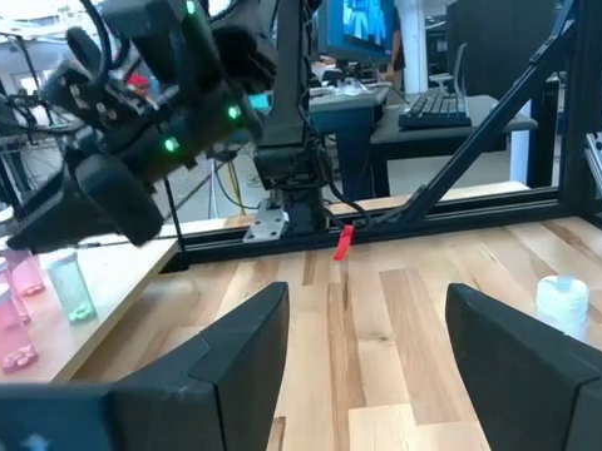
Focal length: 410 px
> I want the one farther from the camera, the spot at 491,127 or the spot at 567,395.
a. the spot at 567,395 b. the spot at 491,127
b
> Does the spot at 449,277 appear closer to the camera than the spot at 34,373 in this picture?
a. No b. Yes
a
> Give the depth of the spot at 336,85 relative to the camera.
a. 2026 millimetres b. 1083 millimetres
b
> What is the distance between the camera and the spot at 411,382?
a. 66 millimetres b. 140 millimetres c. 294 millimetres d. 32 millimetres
c
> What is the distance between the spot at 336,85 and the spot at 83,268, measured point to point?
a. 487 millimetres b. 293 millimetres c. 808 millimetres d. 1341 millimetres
c
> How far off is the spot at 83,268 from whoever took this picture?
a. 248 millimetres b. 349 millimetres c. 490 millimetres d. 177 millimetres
c
